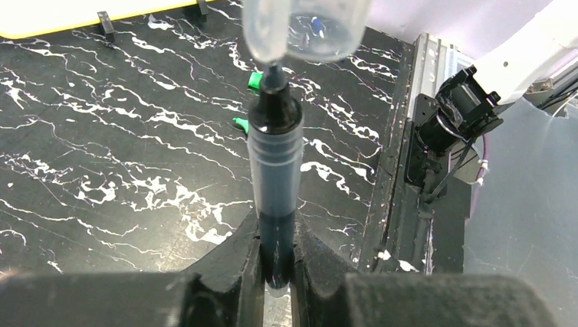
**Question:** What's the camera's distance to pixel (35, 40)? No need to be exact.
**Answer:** 46cm.

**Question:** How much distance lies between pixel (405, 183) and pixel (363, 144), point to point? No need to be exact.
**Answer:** 9cm.

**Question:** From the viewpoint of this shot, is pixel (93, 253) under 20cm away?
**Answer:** No.

